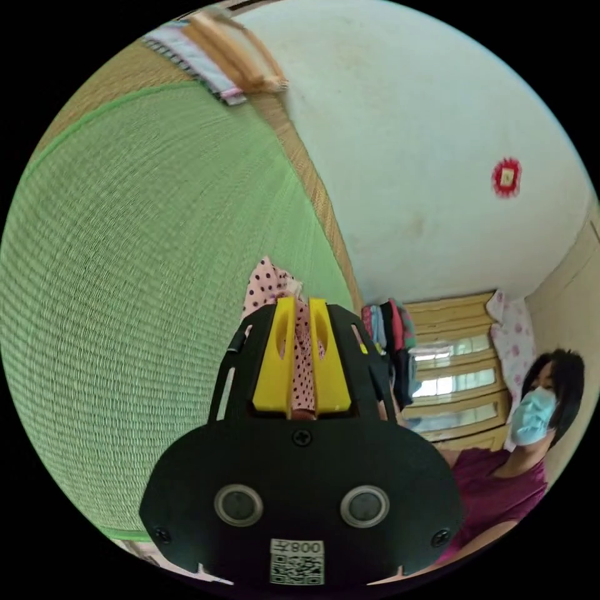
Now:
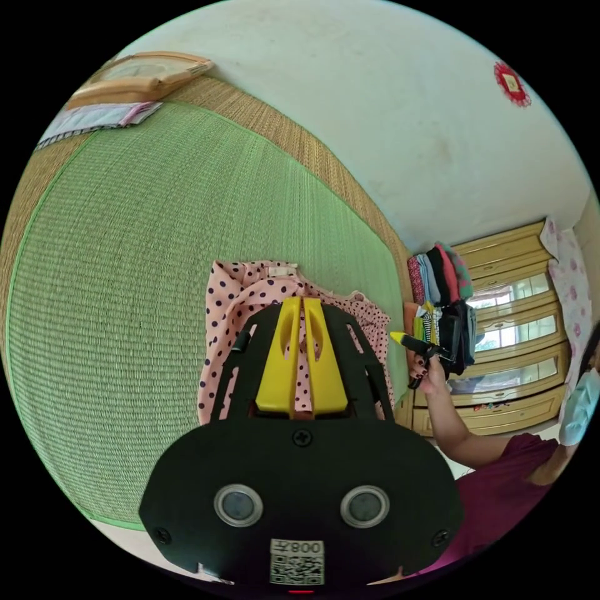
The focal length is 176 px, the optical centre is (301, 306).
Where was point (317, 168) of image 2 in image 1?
[320, 213]
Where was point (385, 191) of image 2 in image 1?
[360, 246]
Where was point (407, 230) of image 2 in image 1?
[367, 284]
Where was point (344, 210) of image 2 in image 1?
[329, 254]
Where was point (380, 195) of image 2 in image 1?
[355, 248]
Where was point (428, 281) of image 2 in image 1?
[377, 329]
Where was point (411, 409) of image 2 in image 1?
hidden
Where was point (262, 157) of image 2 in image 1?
[293, 190]
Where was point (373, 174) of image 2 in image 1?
[355, 230]
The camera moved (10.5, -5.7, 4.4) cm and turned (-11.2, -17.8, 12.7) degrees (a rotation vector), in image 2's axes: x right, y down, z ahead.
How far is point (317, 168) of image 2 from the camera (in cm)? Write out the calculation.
Same point in image 1: (320, 213)
Lens distortion: too large to triangulate
Estimated depth: about 46.1 cm
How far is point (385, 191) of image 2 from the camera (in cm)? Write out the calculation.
Same point in image 1: (360, 246)
Lens distortion: too large to triangulate
Estimated depth: about 80.1 cm
